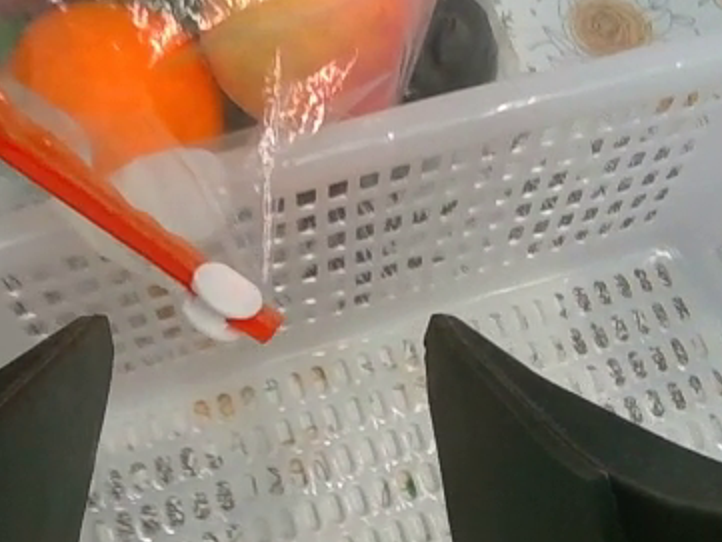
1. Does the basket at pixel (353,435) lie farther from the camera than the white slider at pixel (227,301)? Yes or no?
yes
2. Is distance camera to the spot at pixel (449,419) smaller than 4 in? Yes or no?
no
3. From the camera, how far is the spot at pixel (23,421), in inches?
Roughly 3.8 in.
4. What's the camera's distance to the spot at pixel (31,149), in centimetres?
16.8 cm.
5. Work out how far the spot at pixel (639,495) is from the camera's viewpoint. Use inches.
Somewhere near 2.7 in.
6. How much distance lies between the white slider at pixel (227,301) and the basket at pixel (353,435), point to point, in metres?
Straight line: 0.160 m.
